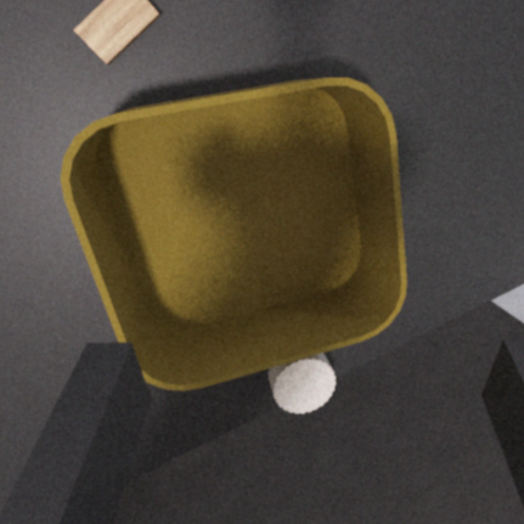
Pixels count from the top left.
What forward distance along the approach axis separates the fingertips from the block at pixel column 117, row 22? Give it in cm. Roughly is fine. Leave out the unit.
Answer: 23
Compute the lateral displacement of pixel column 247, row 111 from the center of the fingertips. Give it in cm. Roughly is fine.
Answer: left: 4
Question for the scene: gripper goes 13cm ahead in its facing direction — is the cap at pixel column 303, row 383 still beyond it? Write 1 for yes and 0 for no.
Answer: 1
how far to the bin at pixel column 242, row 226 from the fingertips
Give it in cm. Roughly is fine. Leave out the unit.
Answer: 24
